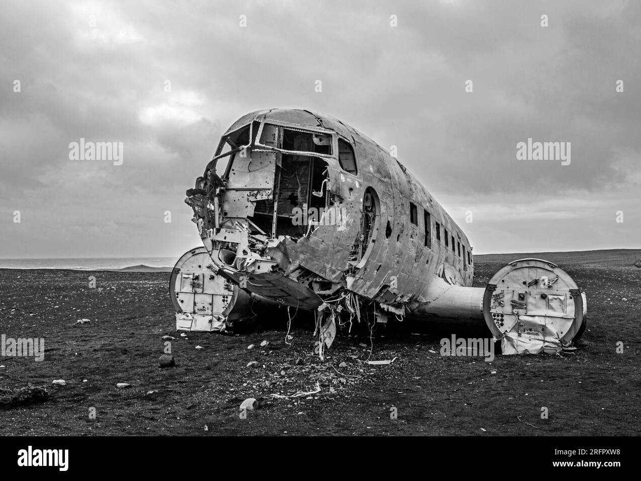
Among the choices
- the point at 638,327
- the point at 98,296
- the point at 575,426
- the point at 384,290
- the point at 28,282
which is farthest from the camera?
the point at 28,282

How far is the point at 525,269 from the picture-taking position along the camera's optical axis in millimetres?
10631

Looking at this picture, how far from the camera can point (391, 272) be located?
10.2 m

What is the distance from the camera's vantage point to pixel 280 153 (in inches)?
341

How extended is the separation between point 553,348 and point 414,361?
9.38 ft

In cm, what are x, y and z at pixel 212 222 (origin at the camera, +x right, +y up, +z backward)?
(-197, 32, -908)

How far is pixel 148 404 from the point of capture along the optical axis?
7488 mm

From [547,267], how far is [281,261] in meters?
5.85

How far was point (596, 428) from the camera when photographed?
6413 mm

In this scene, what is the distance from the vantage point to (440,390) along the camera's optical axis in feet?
27.7

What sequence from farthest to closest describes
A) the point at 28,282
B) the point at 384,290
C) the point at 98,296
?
the point at 28,282, the point at 98,296, the point at 384,290

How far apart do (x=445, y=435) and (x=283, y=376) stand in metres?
3.49

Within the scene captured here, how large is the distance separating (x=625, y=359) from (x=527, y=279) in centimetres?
254

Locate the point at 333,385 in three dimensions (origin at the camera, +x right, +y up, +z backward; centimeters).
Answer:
(22, -246, -849)

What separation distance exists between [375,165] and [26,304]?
16014 millimetres

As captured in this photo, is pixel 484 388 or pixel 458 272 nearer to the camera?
pixel 484 388

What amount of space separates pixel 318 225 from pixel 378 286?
84.1 inches

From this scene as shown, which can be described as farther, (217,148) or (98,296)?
(98,296)

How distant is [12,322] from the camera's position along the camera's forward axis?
1521 centimetres

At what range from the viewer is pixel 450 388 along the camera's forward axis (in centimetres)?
855

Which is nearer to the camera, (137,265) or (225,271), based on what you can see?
(225,271)

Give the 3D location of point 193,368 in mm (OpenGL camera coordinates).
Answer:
(-2481, -2495, -9743)
